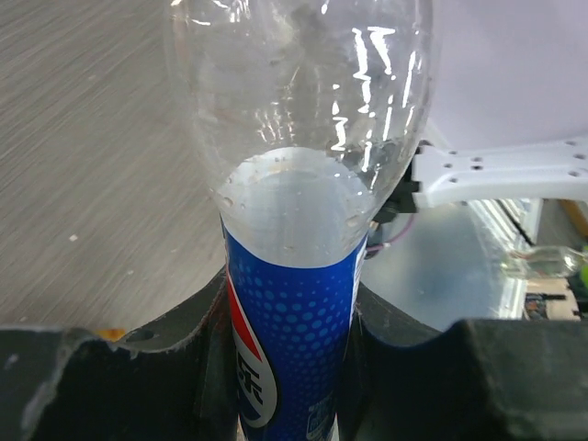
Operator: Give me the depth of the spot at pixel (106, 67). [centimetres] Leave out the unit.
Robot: 39.0
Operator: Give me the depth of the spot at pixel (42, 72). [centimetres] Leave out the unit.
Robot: 35.4
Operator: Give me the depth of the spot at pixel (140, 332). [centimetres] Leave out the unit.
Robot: 7.8
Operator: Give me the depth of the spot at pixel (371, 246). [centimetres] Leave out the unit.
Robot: 57.3
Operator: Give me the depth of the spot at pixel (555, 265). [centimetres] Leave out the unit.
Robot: 70.2
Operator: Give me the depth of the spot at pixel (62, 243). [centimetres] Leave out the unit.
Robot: 33.9
